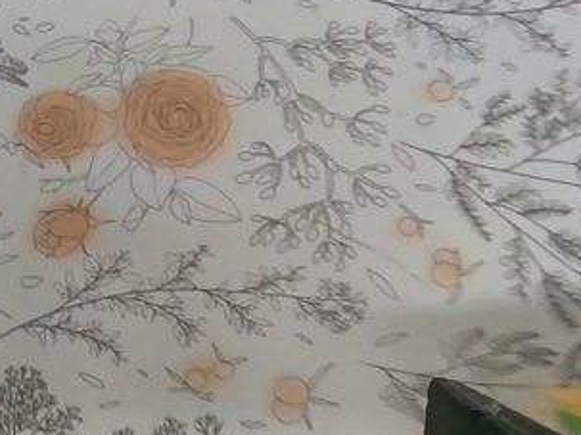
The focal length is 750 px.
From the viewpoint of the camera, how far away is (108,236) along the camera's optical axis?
248 mm

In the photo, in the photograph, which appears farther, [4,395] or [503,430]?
[4,395]

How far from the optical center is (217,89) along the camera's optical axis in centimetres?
27.5

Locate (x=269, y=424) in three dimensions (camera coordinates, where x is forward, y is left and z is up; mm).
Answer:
(233, 7, -65)

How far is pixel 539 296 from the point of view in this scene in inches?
10.35

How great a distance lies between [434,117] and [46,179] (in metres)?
0.139

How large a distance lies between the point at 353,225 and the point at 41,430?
0.124 metres

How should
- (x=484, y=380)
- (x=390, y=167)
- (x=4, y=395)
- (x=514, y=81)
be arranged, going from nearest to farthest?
(x=4, y=395) → (x=484, y=380) → (x=390, y=167) → (x=514, y=81)

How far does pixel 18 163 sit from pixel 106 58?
0.051 meters

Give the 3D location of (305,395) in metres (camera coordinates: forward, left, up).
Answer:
(0.238, -0.005, -0.057)

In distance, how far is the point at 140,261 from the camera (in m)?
0.247

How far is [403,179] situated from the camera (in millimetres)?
272

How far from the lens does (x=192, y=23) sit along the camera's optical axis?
284 millimetres

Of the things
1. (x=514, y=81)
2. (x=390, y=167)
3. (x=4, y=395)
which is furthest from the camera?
(x=514, y=81)

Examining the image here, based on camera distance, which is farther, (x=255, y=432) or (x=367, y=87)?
(x=367, y=87)

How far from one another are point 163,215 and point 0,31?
0.309 ft

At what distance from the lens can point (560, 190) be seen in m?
0.279

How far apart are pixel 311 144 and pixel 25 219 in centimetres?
10.3

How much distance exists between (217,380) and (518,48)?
16.7 cm

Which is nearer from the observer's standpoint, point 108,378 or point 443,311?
point 108,378

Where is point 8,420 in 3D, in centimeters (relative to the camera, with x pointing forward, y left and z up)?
(22.1, 8.8, -6.3)

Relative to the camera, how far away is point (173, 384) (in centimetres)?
23.3

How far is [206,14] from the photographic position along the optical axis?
286mm
